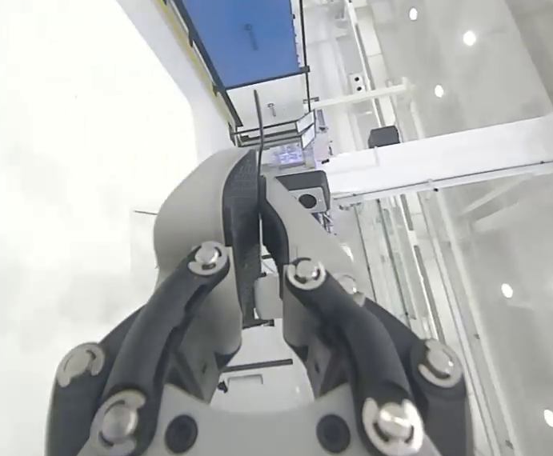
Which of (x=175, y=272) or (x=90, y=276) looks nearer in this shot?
(x=175, y=272)

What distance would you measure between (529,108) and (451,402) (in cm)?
417.6

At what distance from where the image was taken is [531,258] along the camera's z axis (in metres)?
3.88

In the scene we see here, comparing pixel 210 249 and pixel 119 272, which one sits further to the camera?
pixel 119 272

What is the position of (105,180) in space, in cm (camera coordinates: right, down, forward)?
(-20.6, -5.9, 40.8)

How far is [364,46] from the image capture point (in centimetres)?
449.1

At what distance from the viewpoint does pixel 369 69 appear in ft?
14.76

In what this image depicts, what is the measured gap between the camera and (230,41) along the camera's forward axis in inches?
92.50

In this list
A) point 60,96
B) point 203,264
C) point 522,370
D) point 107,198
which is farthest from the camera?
point 522,370

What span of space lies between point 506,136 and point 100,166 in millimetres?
3374

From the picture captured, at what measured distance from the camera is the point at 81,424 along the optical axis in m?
0.07

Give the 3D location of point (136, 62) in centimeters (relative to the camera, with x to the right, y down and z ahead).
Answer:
(-21.9, -25.8, 50.1)

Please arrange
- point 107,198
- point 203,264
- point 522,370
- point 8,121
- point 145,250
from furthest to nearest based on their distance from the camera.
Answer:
point 522,370
point 145,250
point 107,198
point 8,121
point 203,264

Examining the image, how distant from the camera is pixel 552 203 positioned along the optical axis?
11.495 ft

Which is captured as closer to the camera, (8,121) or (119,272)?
(8,121)

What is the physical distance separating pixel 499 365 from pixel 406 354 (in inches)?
212.19

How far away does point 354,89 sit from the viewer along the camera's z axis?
14.637 ft

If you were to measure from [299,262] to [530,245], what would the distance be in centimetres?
453.8

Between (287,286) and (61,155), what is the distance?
0.33 m

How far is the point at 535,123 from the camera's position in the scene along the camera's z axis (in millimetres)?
2895

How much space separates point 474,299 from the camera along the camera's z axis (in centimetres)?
477.2

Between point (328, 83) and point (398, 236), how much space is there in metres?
2.30

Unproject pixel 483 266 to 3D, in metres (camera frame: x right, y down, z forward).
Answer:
(2.436, 0.376, 4.567)
